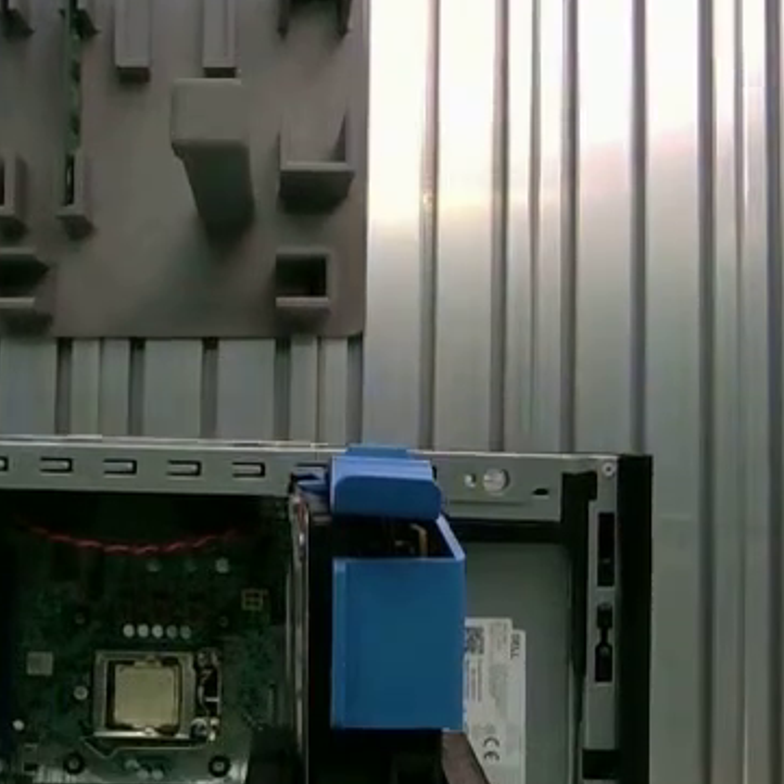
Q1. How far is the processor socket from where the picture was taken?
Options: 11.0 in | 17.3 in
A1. 17.3 in

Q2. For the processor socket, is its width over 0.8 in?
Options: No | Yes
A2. Yes

